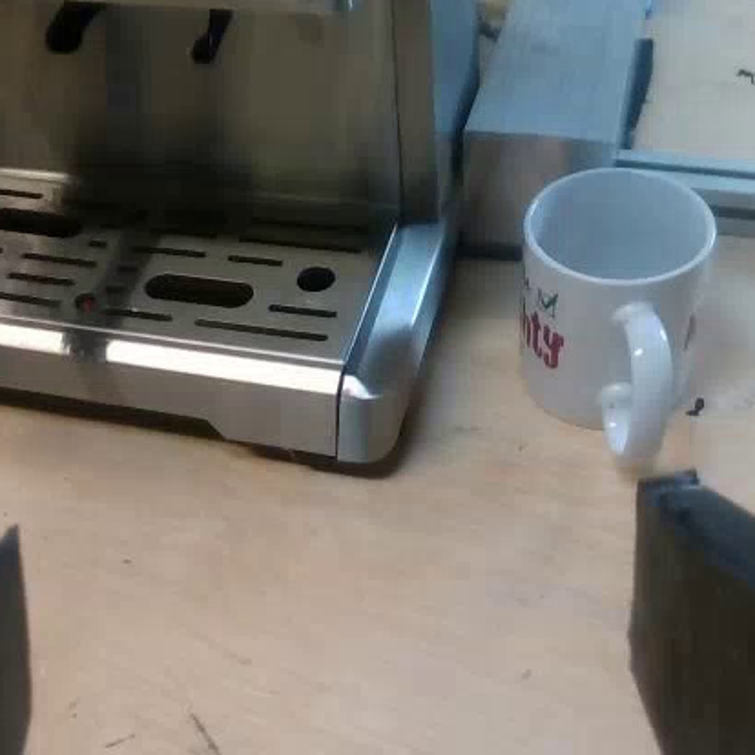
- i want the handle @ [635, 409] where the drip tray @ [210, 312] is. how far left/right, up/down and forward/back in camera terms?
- left: 183mm, then up: 42mm, then forward: 73mm
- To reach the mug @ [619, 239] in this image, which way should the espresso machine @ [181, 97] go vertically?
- down
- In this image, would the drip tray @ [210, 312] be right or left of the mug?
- left
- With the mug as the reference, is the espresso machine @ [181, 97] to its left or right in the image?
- left
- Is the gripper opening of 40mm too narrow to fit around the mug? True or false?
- true
